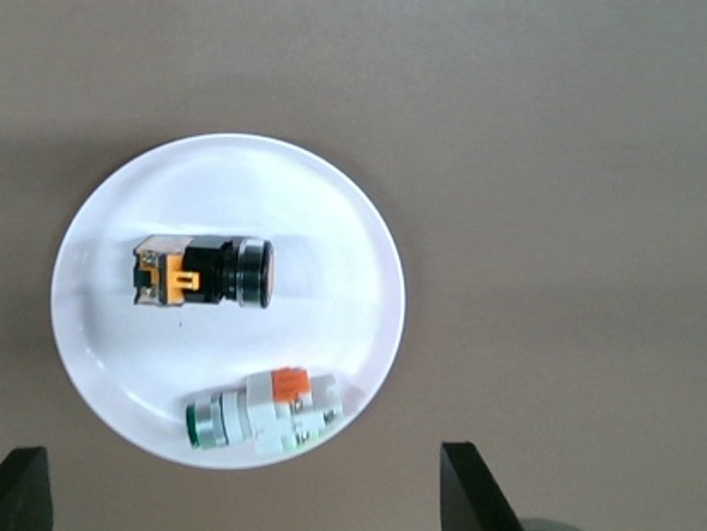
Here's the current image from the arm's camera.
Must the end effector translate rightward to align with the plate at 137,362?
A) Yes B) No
B
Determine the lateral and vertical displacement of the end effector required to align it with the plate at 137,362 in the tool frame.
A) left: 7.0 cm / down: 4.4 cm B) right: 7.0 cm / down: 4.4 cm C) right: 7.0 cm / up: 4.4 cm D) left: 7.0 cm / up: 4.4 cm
A
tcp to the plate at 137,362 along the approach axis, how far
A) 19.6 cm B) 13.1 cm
A
